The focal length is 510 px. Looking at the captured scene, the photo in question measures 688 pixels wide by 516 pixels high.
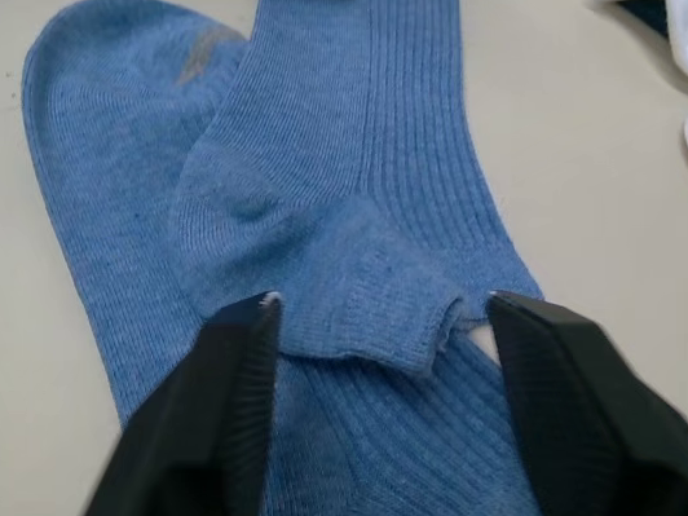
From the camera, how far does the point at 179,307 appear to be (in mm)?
120

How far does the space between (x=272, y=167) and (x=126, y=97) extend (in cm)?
5.2

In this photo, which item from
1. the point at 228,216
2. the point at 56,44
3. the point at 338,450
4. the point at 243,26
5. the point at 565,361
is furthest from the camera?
the point at 243,26

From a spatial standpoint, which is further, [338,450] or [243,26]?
[243,26]

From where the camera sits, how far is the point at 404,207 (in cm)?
14.5

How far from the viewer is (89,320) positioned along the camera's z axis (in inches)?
4.65

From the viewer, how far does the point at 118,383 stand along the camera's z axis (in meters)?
0.111

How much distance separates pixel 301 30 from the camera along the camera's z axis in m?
0.186

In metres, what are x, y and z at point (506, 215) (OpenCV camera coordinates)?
(0.049, -0.013, 0.152)

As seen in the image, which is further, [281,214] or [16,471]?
[281,214]

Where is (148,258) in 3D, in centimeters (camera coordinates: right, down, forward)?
(-4.9, 0.0, 12.6)

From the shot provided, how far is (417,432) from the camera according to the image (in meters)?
0.105

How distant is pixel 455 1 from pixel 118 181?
0.154m

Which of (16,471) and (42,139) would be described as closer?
(16,471)

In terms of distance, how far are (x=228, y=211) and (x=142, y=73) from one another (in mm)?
63

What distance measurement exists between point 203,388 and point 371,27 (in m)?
0.167

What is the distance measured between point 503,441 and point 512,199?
7.9cm

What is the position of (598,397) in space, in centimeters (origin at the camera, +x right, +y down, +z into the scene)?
(3.1, 1.7, 6.2)

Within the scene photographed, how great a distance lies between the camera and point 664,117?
0.187 m

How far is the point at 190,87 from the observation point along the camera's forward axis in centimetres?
15.6

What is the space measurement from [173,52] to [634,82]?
0.568ft

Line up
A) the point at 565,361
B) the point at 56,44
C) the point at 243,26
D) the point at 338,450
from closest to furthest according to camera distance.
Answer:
the point at 565,361 < the point at 338,450 < the point at 56,44 < the point at 243,26

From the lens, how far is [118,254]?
126 mm
